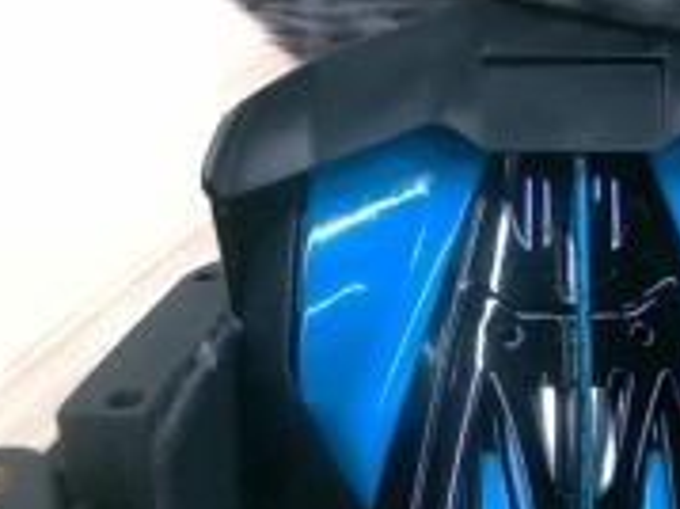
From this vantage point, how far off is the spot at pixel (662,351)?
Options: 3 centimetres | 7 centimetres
7 centimetres
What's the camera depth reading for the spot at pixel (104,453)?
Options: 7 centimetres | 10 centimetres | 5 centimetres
7 centimetres
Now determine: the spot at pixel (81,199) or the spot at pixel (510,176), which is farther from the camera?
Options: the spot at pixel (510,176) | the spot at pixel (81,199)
the spot at pixel (81,199)
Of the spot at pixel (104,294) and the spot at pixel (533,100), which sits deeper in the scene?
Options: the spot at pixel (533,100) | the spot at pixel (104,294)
the spot at pixel (104,294)
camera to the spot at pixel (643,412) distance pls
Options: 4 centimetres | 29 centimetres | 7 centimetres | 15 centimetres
7 centimetres
